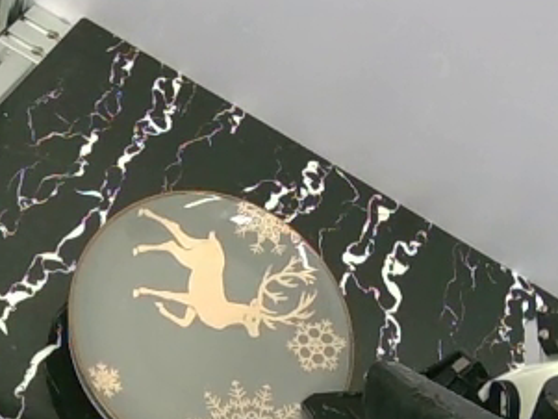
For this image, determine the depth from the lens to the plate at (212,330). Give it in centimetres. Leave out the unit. 52.1
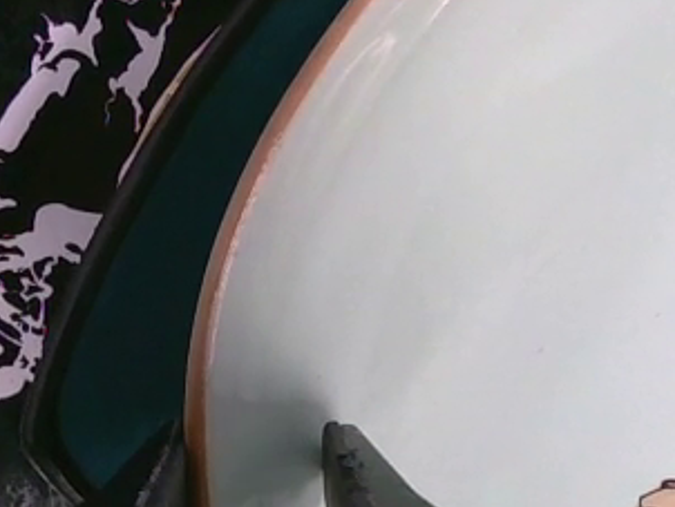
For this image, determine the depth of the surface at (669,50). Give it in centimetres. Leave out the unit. 16.5
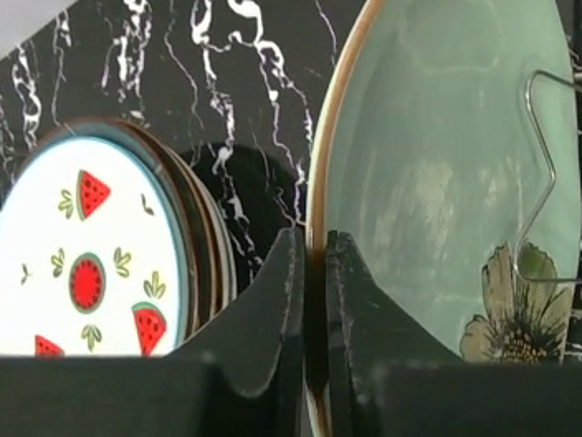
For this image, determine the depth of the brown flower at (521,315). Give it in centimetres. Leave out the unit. 25.6
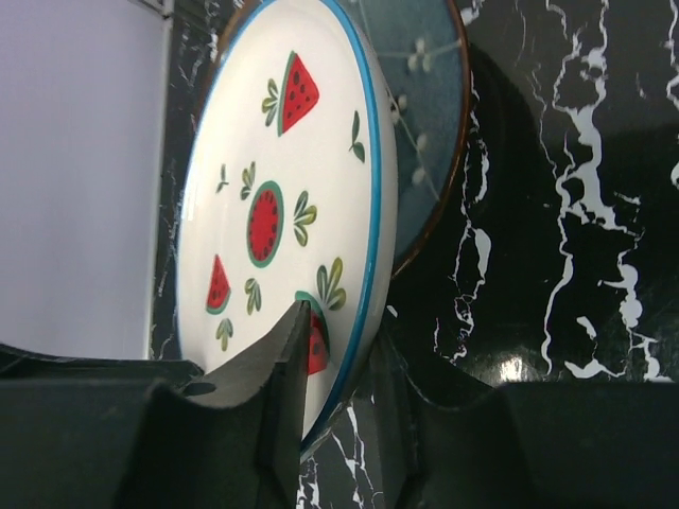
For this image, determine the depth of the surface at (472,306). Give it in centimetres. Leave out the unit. 23.4
